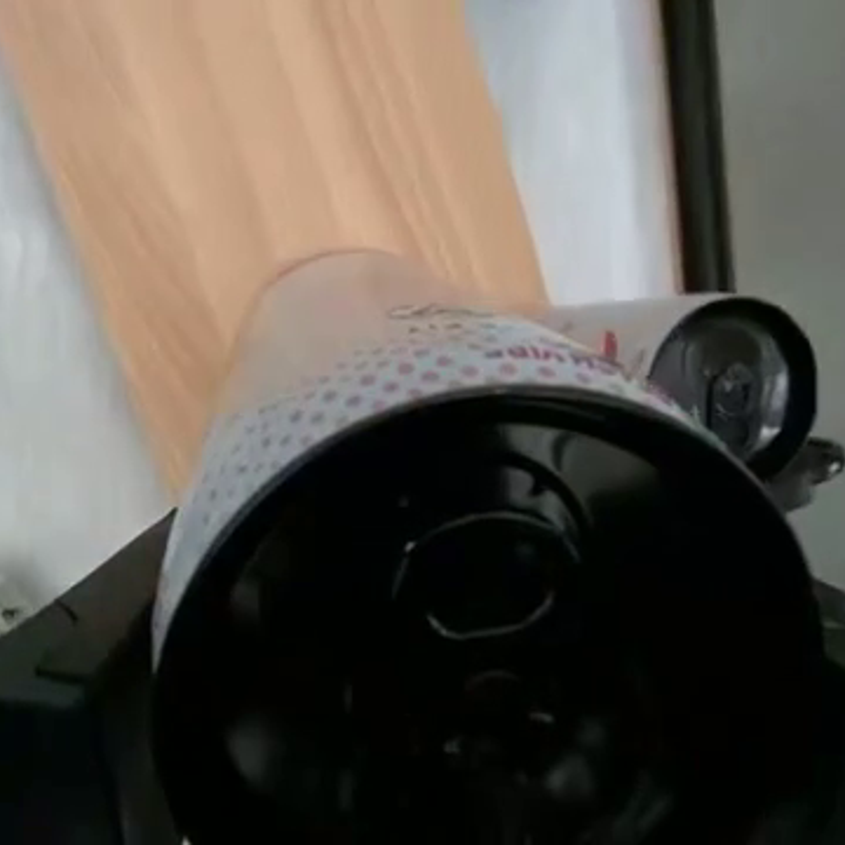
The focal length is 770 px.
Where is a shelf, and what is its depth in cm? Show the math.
Pixel: (282, 212)
Opposite edges: (76, 248), (486, 92)
Size in the image = √((486 - 76)² + (248 - 92)²) = 439 px
Physical size ≈ 19.3 cm
Depth = focal length · physical size / size in the image = 770 · 19.3 / 439 = 33.9 cm
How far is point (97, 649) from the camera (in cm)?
6.5
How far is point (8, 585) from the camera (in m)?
0.35
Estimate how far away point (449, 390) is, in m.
0.06
